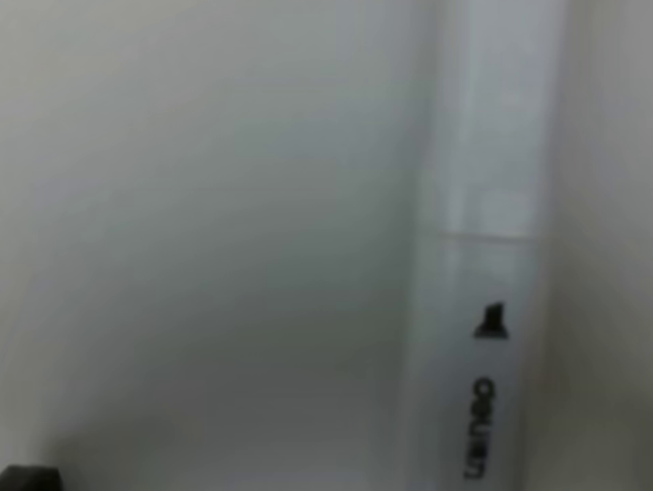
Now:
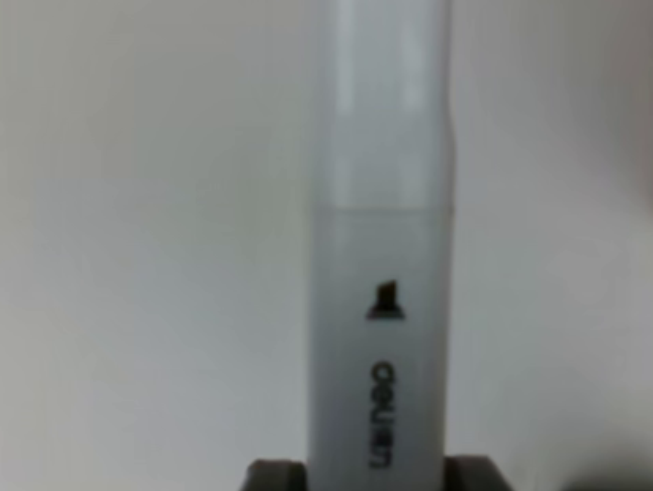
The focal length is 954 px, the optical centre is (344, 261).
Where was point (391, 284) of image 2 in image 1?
moved
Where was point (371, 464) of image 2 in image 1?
moved
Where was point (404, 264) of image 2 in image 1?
moved
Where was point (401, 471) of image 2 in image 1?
moved
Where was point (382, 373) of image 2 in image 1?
moved
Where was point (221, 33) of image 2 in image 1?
[377, 25]
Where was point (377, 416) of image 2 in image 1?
moved
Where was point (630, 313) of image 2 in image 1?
out of view
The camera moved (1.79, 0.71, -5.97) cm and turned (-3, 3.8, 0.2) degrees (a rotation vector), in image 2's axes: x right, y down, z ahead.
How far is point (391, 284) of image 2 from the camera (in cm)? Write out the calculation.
Same point in image 1: it moved, so can't triangulate
Depth by eye: about 9.2 cm
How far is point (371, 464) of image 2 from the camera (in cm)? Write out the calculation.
Same point in image 1: it moved, so can't triangulate
Depth by eye: about 9.9 cm
